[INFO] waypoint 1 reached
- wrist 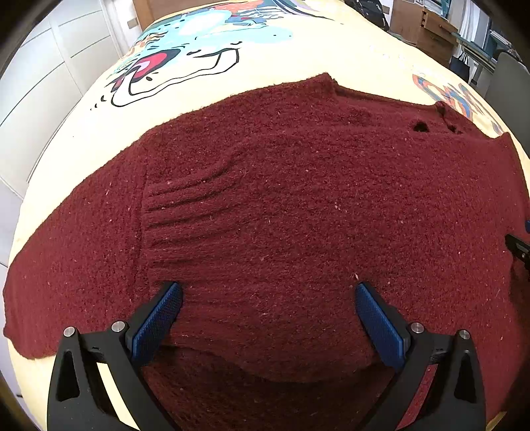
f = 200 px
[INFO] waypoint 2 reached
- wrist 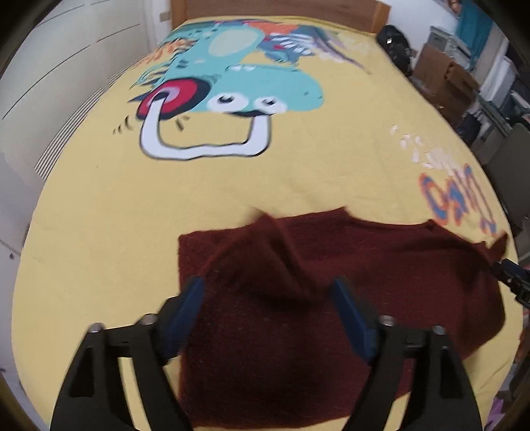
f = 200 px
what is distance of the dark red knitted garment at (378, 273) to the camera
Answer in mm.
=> 207
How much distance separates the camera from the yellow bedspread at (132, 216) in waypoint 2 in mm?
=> 233
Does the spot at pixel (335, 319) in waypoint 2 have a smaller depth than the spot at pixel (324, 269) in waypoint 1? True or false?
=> False
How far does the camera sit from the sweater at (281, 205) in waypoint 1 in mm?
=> 113
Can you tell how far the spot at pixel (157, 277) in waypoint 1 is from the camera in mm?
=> 105
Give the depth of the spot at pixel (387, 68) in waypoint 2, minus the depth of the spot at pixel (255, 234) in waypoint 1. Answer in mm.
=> 614
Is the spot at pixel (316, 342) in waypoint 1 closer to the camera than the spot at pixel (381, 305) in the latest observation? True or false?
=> True
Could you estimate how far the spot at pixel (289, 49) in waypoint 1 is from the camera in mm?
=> 246
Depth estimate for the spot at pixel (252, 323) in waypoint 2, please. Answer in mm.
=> 173
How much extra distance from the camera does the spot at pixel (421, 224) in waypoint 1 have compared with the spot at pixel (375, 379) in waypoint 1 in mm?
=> 29
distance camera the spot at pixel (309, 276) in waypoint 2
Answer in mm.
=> 194
